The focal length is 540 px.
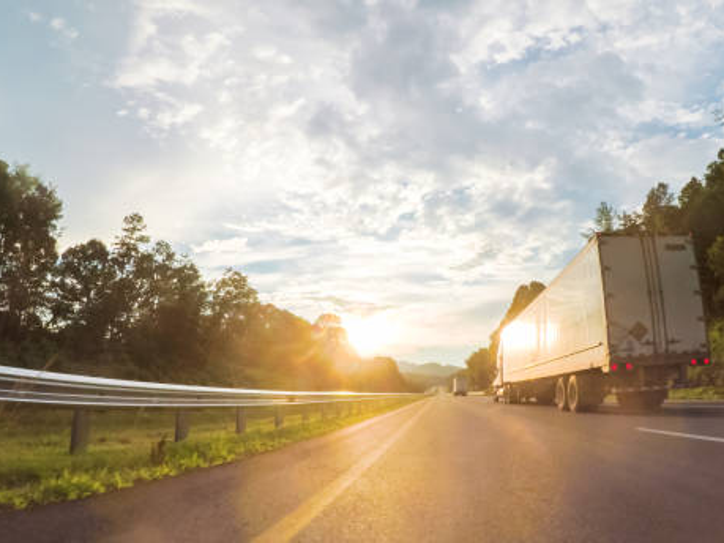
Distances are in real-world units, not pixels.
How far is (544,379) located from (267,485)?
19496 mm

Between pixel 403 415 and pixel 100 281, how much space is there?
4441 cm

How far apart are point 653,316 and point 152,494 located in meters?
13.9

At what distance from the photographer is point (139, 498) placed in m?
4.56

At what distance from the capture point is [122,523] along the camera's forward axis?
365cm

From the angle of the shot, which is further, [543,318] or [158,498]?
[543,318]

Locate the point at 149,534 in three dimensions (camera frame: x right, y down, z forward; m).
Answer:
(-1.34, 1.65, 3.37)

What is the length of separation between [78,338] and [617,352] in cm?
5000

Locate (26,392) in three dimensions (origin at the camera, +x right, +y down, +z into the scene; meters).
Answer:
(-3.45, 1.24, 5.47)

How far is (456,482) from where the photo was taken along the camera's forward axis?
17.2ft

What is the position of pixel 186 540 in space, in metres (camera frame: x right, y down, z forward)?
(-1.05, 1.61, 3.21)

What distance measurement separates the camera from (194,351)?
6148 cm

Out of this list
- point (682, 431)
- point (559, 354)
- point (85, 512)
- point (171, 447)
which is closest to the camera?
point (85, 512)

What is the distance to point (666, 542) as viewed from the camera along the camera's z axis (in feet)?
9.87

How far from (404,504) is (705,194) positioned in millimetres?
55022

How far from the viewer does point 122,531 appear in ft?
11.3

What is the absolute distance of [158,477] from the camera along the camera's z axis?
18.6 ft

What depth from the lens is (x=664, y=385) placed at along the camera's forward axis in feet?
48.4

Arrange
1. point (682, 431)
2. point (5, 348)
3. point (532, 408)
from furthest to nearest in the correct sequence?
point (5, 348) > point (532, 408) > point (682, 431)

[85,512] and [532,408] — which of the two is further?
[532,408]

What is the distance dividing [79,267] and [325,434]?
50.1 metres

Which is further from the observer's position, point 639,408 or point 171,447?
point 639,408

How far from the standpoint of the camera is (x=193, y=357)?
201ft
